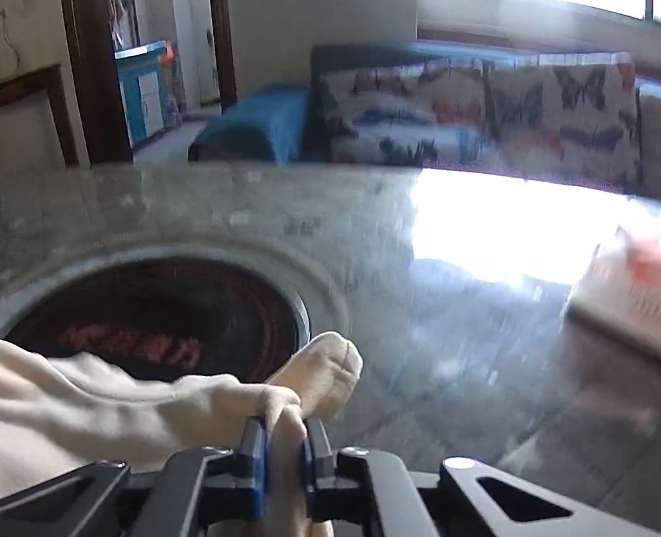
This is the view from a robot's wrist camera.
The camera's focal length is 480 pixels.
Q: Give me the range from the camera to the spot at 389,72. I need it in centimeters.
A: 164.7 cm
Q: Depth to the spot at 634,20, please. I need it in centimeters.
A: 196.4 cm
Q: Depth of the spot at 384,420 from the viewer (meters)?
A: 0.232 m
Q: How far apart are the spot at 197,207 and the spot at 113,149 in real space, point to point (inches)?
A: 89.2 in
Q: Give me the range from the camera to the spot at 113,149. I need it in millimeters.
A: 2389 mm
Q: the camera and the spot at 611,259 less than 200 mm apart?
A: No
